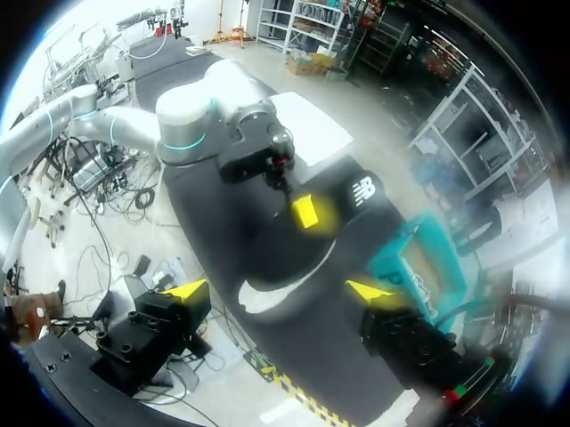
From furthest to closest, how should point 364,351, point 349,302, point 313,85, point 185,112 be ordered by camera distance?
point 313,85, point 364,351, point 185,112, point 349,302

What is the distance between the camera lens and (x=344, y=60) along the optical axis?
8.077 ft

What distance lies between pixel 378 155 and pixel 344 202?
2.228 metres

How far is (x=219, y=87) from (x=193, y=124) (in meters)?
0.085

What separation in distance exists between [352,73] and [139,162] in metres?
4.076

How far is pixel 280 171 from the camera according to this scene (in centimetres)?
25.6

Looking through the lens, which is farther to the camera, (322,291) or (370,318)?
(322,291)

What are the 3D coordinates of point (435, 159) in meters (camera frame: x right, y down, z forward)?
(1.823, -0.653, 1.561)

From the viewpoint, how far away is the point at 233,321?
1.044m

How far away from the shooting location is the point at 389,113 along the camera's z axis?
2.596 metres

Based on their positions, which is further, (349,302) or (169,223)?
(169,223)

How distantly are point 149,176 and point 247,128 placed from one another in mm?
1580

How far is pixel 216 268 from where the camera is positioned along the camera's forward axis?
48.5cm

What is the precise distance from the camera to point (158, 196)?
1308mm

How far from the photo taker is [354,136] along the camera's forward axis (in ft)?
6.847

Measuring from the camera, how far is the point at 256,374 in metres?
0.918

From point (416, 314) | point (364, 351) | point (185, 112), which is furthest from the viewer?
point (364, 351)

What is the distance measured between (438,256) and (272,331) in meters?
0.677

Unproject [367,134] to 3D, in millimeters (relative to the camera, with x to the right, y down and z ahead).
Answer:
(1181, -1082, 2156)

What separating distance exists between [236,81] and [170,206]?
1.294 m

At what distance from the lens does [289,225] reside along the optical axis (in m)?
0.248

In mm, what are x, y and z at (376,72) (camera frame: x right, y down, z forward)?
(2541, -3744, 3351)

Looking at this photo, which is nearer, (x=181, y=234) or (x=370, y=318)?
(x=370, y=318)
